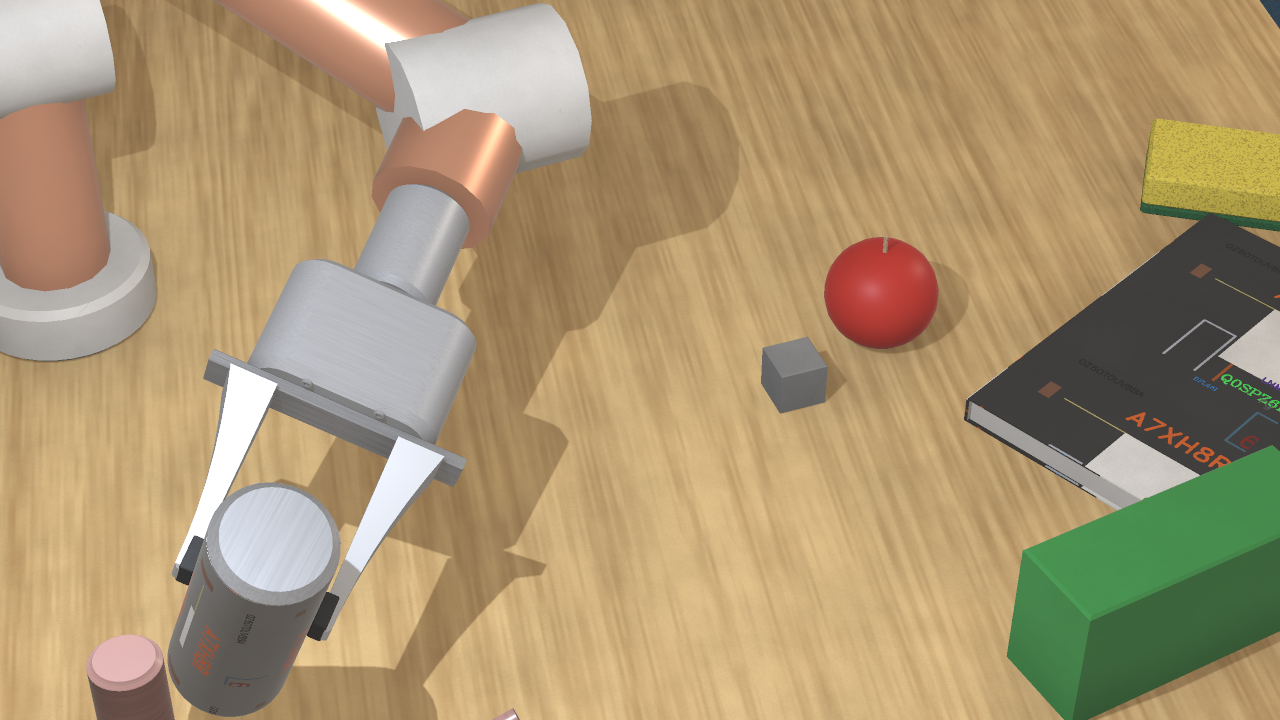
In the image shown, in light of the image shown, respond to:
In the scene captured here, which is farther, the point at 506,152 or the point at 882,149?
the point at 882,149

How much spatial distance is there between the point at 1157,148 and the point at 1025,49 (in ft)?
0.522

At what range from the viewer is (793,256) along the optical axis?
4.474 feet

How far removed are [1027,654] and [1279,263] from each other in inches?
13.53

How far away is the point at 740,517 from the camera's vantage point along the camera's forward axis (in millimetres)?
1202

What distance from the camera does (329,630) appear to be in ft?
3.267

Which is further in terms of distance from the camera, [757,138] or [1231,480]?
[757,138]

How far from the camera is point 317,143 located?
4.745ft

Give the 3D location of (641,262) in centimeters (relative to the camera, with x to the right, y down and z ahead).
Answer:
(0.1, -5.5, 135.9)

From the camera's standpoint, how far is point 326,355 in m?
1.041

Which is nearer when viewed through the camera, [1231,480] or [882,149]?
[1231,480]

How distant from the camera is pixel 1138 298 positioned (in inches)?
51.61

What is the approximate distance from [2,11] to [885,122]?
54.8 cm

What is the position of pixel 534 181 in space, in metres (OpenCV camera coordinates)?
(-0.063, -0.106, 1.418)

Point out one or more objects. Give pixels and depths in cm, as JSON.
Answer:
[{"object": "can", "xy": [252, 598], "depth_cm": 93.0}, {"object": "book", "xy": [1152, 372], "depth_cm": 126.4}]

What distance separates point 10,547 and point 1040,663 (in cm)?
50.5

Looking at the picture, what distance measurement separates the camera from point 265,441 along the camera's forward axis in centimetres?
124.3

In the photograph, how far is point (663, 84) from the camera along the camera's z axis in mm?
1496
